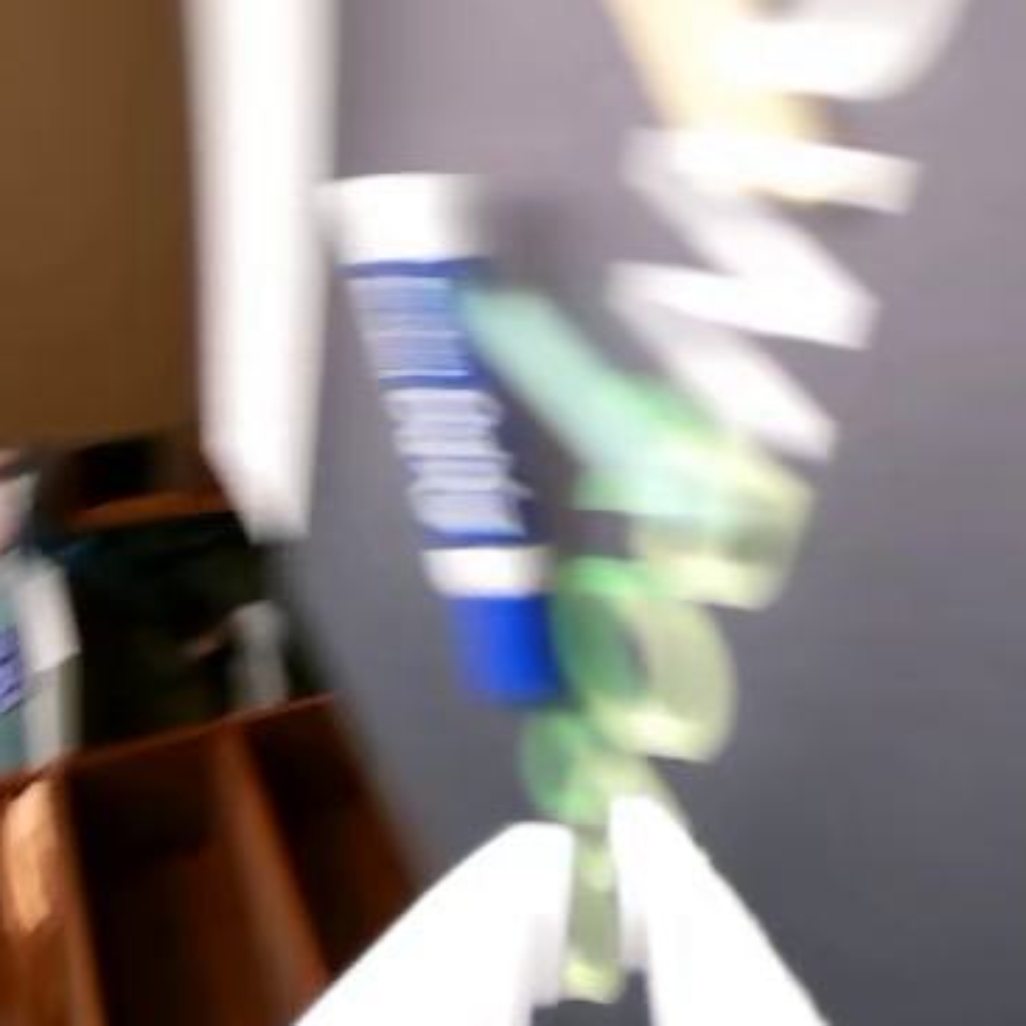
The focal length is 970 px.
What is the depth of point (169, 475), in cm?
153.8
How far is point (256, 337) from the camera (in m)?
0.41
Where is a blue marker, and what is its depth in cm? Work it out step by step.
Pixel: (410, 242)
Endpoints: (398, 176), (502, 698)
Span in pixels = √((502 - 398)² + (698 - 176)²) = 532 px
Actual span ≈ 12.2 cm
Depth = focal length · actual span / span in pixels = 970 · 12.2 / 532 = 22.2 cm
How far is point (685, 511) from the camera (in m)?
0.19
